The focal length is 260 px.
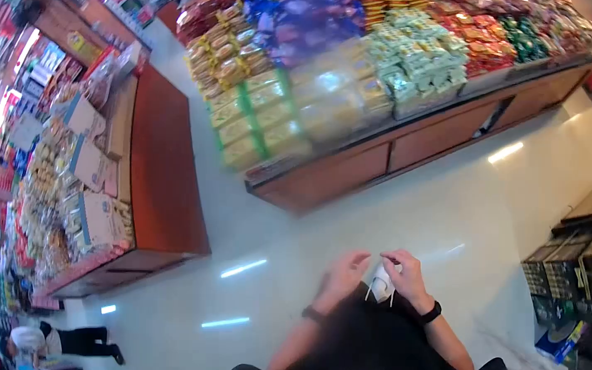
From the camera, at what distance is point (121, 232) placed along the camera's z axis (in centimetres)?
106.2

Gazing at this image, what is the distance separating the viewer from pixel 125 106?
4.336 ft

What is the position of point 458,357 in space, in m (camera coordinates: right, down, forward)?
(0.315, 0.350, 0.347)

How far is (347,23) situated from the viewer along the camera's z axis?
0.717 m

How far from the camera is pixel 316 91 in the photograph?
73.6 cm

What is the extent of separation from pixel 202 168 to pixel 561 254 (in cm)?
254.1

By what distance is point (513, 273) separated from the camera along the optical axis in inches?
41.63

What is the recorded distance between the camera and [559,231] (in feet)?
3.072

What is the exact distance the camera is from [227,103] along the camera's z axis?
771 millimetres

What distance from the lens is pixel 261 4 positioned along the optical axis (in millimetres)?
656

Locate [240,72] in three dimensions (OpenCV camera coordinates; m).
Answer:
(-0.192, -0.372, 0.779)

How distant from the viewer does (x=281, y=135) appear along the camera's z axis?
788 millimetres

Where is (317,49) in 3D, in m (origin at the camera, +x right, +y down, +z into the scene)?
(0.057, -0.428, 0.726)
